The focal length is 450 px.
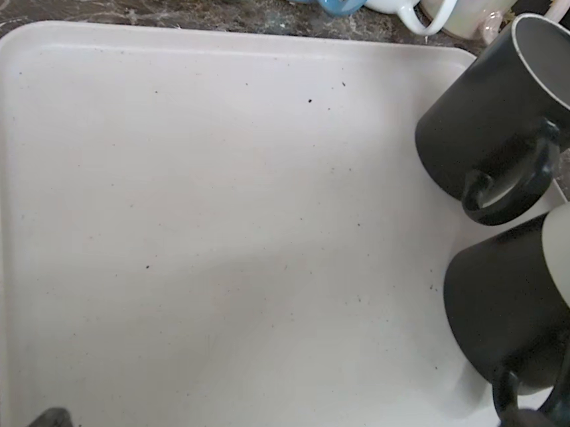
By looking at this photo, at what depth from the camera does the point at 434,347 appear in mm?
261

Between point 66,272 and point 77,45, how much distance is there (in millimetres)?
129

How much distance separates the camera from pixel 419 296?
0.896 ft

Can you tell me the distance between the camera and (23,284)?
19.6 centimetres

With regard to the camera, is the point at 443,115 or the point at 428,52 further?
the point at 428,52

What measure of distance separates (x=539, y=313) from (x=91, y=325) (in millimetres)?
214

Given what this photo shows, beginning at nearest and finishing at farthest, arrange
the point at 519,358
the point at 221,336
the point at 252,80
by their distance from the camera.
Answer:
the point at 221,336, the point at 519,358, the point at 252,80

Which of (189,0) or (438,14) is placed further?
(438,14)

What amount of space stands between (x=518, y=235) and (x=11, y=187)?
0.859ft

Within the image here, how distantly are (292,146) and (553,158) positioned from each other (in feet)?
0.493

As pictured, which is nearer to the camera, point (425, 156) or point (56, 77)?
point (56, 77)

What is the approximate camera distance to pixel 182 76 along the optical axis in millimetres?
276

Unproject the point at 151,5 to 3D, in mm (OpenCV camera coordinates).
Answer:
(-91, -133, 297)

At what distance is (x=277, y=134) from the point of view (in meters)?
0.285

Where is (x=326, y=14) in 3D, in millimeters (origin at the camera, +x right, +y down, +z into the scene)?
(35, -156, 364)

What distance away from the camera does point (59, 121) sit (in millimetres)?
233

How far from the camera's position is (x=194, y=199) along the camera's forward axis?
0.243 metres

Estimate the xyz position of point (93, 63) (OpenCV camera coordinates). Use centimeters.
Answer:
(-11.1, -8.2, 25.6)

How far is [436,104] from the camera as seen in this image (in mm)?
317

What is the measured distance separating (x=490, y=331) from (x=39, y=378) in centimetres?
22.3

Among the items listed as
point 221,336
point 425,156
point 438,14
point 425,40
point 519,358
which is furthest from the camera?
point 425,40

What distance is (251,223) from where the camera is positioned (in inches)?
9.86

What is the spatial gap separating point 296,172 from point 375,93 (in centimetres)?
10.9
